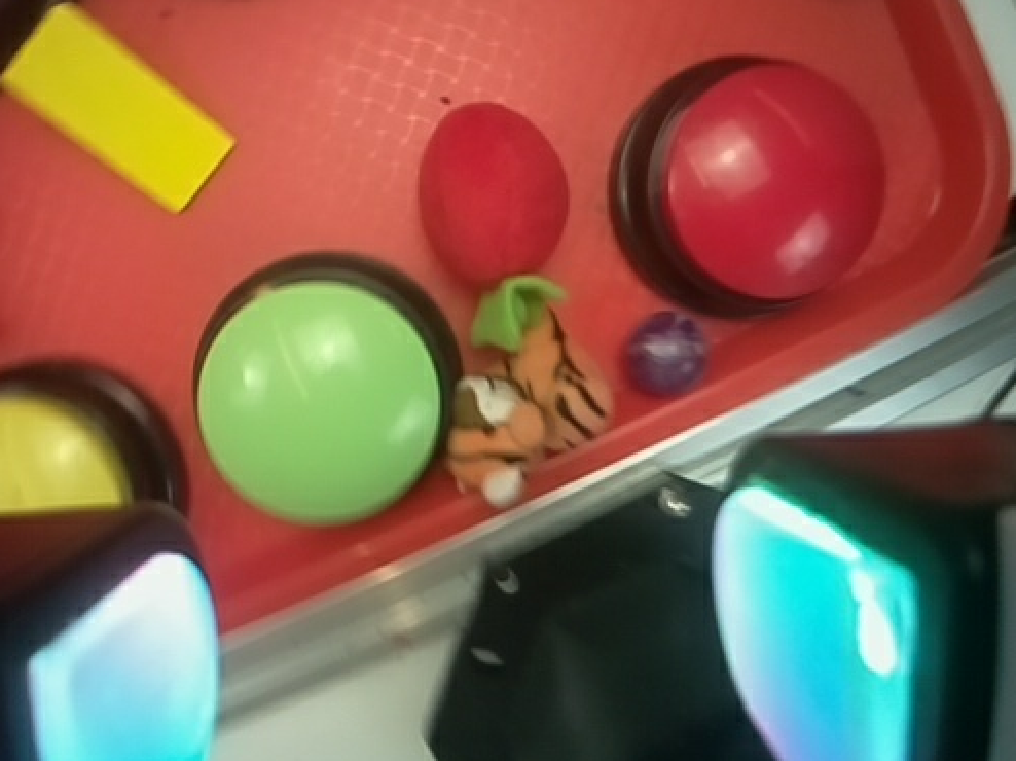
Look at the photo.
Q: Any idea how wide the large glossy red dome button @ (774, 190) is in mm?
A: 72
